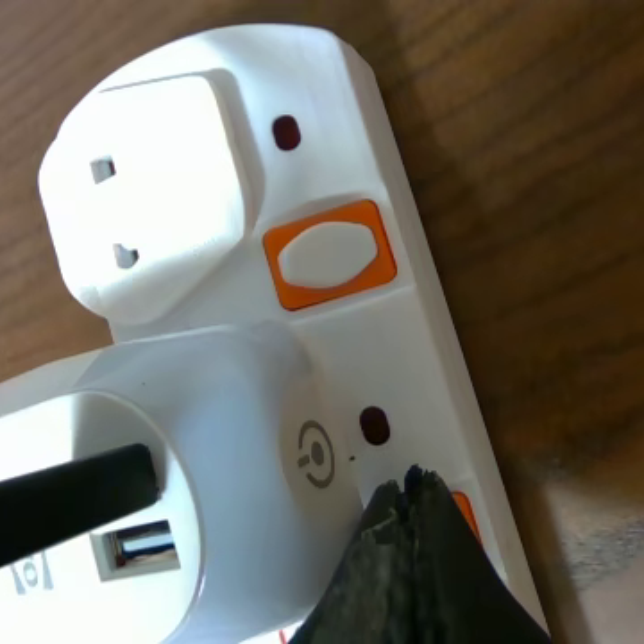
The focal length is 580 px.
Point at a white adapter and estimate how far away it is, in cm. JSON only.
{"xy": [279, 374], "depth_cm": 8.1}
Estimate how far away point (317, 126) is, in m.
0.10
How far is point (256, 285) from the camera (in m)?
0.11
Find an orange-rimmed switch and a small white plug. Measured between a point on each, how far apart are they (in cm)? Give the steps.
Orange-rimmed switch: pixel (328, 249), depth ≈ 10.4 cm
Small white plug: pixel (142, 177), depth ≈ 11.1 cm
Offset across the image ≈ 3.9 cm
Depth offset = 11.1 − 10.4 = 0.7 cm
Total distance = √(offset across the image² + depth offset²) = √(3.9² + 0.7²) = 4.0 cm
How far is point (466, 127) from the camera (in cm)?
11.7
